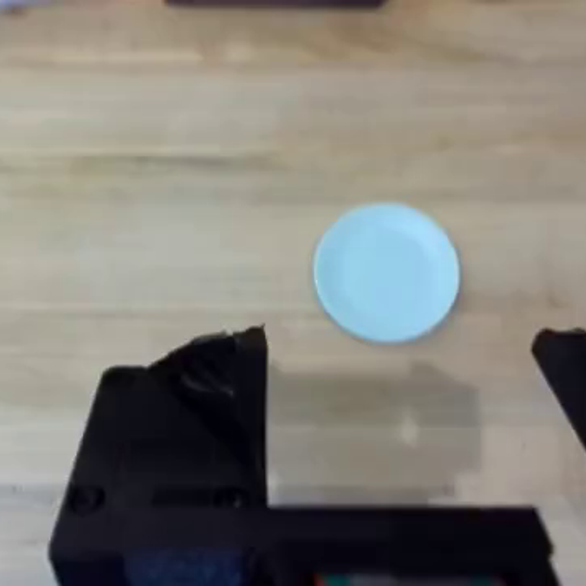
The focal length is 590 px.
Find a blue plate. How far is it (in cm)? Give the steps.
Position in the image: (386, 253)
Opposite edges: (314, 273), (458, 273)
Apparent span = 458 - 314 = 144 px
True span ≈ 11.3 cm
Depth = focal length × true span / apparent span = 590 × 11.3 / 144 = 46.3 cm
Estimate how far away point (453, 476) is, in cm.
44.6
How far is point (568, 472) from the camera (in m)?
0.444
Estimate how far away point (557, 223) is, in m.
0.483
